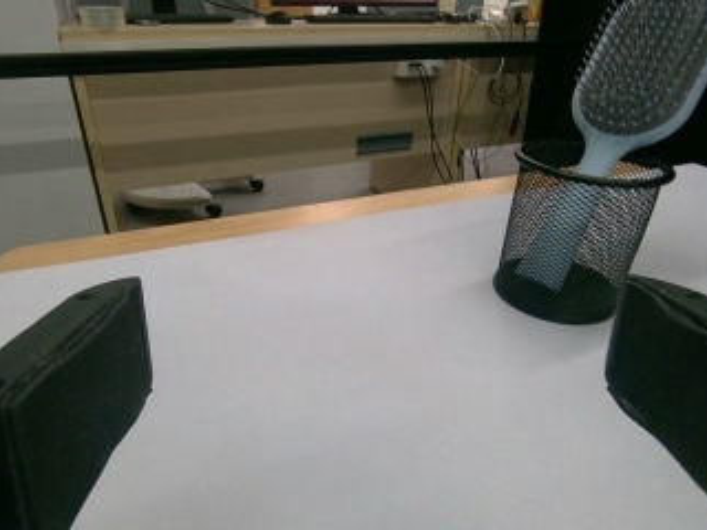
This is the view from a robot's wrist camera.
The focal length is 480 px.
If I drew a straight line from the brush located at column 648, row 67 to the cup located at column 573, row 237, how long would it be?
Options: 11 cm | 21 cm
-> 11 cm
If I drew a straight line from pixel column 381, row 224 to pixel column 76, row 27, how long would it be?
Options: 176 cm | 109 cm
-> 109 cm
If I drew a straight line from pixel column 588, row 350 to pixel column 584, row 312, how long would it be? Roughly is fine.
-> 3 cm
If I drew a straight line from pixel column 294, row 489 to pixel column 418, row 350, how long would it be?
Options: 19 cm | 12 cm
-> 12 cm
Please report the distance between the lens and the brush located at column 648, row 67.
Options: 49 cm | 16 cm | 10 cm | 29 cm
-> 29 cm
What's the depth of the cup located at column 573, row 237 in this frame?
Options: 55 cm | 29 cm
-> 29 cm
